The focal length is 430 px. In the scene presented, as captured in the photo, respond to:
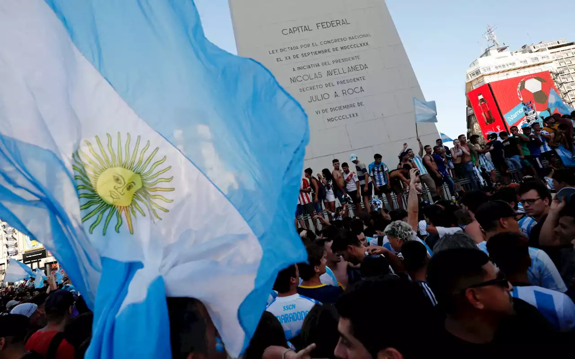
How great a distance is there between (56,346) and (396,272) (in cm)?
284

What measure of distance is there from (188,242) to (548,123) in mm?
12235

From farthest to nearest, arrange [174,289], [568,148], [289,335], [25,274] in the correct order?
[25,274] → [568,148] → [289,335] → [174,289]

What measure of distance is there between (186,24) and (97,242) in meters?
1.37

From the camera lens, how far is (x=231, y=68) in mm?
2689

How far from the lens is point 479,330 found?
6.24ft

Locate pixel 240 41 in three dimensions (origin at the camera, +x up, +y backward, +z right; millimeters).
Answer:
(4916, -15266, -1687)

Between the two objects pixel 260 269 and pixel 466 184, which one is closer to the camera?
pixel 260 269

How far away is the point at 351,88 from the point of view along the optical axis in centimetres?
1522

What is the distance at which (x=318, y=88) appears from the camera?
15.0 metres

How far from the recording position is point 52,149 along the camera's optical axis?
7.42 ft

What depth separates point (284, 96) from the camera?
2797 millimetres

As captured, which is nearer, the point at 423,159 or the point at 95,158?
the point at 95,158

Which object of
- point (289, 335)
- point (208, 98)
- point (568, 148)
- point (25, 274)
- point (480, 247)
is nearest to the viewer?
point (208, 98)

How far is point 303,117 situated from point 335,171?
8674mm

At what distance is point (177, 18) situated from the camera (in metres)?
2.57

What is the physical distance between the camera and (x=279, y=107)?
9.18 feet

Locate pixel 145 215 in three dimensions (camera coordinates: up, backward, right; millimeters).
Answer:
(-178, -2143, -710)

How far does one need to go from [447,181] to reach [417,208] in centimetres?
736

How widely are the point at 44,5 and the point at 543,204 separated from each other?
422 centimetres

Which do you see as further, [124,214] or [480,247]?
[480,247]

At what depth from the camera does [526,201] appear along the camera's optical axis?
403 centimetres

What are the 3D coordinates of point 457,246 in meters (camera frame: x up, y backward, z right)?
(-0.46, -2.92, 1.16)
